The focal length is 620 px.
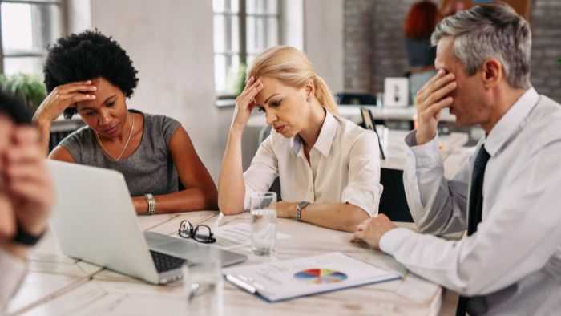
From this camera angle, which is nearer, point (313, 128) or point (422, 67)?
point (313, 128)

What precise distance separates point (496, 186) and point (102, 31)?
128 inches

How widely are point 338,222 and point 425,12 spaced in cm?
556

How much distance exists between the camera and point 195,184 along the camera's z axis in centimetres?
224

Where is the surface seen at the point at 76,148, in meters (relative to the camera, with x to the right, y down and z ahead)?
(-0.74, -0.03, 2.28)

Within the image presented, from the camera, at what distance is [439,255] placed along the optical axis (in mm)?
1337

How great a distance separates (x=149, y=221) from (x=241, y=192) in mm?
329

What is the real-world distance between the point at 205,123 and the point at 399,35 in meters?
3.50

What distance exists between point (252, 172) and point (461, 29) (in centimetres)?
106

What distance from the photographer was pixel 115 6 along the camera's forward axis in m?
4.19

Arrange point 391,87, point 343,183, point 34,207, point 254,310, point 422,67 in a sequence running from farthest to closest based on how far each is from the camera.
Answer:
1. point 422,67
2. point 391,87
3. point 343,183
4. point 254,310
5. point 34,207

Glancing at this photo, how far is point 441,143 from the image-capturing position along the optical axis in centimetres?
366

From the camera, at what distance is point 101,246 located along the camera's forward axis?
141cm

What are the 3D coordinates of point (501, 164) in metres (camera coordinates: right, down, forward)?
(0.50, 0.02, 1.42)

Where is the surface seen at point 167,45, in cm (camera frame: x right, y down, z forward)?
(-84, -84, 468)

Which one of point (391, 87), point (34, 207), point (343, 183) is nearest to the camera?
point (34, 207)

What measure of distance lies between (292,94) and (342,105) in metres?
3.81

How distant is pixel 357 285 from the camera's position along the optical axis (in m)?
1.30

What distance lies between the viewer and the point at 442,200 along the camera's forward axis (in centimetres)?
174

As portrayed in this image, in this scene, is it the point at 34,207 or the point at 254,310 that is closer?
the point at 34,207

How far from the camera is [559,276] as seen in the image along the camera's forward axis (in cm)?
142

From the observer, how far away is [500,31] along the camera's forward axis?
144 cm
